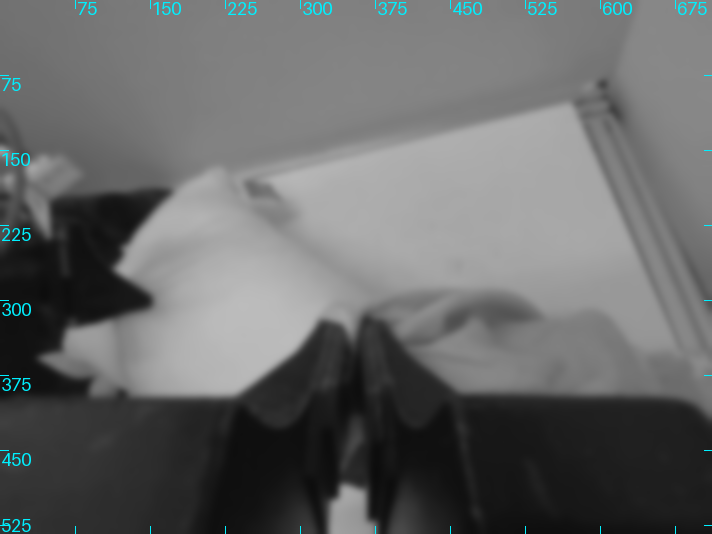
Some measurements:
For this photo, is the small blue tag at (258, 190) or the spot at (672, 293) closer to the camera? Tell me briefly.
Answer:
The spot at (672, 293), it seems.
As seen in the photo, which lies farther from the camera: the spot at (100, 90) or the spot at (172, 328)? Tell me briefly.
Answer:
That would be the spot at (100, 90).
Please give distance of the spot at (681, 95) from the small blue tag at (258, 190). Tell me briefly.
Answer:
The distance is about 22.8 in.
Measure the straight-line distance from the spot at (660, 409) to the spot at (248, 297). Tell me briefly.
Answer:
approx 18.6 in
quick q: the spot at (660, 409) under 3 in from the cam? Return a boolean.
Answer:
true
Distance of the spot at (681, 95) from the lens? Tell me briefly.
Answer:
Estimated at 21.0 in.
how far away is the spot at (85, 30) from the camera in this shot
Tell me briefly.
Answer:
About 21.8 in.
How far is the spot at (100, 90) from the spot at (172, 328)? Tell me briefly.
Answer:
Straight line: 15.8 in.
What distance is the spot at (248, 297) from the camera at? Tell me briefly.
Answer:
I'd estimate 19.0 in.
